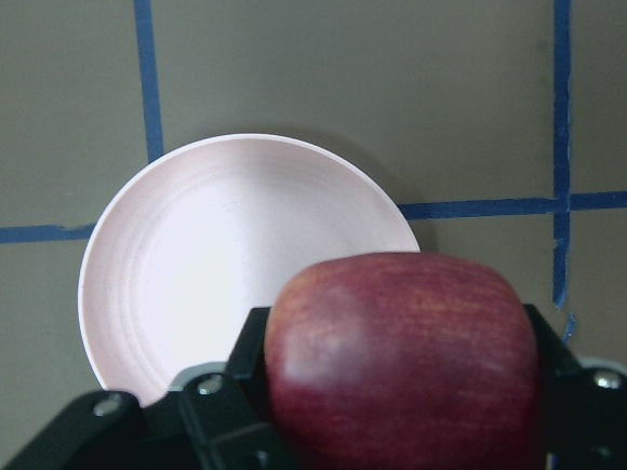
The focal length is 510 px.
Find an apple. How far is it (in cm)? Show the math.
Pixel: (402, 357)
Endpoints: (265, 361), (538, 361)
Apparent size = 538 - 265 = 273 px
Physical size ≈ 6.8 cm
Distance = focal length · physical size / apparent size = 510 · 6.8 / 273 = 12.7 cm
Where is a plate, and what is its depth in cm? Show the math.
Pixel: (200, 240)
Endpoints: (80, 324), (354, 166)
Apparent size = √((354 - 80)² + (324 - 166)²) = 316 px
Physical size ≈ 17.8 cm
Distance = focal length · physical size / apparent size = 510 · 17.8 / 316 = 28.7 cm
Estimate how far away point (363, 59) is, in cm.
29.1
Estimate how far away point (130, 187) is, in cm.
27.7
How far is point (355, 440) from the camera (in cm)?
11.5
